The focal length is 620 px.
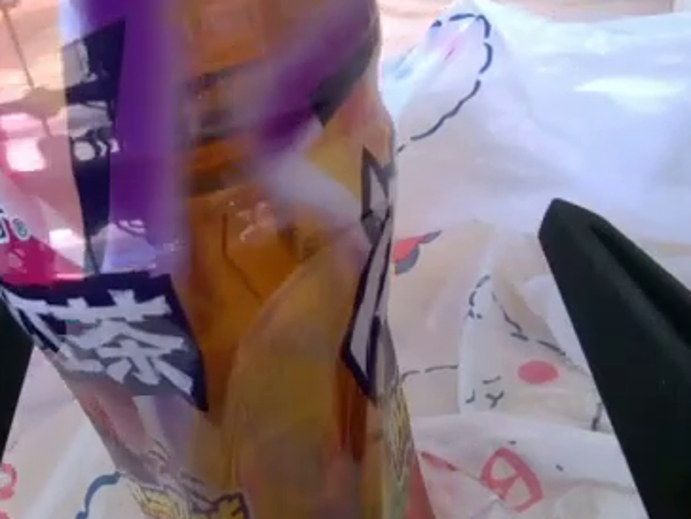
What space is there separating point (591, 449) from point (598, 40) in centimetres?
12.2

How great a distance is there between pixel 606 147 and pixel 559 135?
0.015 meters

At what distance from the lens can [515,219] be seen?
22.1cm

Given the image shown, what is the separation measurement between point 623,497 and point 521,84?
12.3cm

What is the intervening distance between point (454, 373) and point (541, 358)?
1.13 inches

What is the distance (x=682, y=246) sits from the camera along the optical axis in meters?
0.200

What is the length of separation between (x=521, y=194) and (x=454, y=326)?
51mm

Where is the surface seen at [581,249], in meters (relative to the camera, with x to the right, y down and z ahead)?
(0.040, -0.002, 0.113)

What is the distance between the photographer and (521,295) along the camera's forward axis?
0.219 m

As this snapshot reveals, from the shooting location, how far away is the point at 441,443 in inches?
7.15

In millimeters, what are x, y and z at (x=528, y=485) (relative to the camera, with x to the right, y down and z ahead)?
(46, 59, 169)

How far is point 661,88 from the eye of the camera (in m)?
0.201

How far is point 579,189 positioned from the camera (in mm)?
214

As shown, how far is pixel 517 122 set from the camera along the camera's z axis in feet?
0.699

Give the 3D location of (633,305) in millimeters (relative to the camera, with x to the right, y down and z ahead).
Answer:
(42, 7, 99)

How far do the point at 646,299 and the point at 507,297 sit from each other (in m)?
0.117

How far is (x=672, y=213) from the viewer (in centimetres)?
20.2

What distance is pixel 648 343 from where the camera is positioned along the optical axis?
0.310 feet
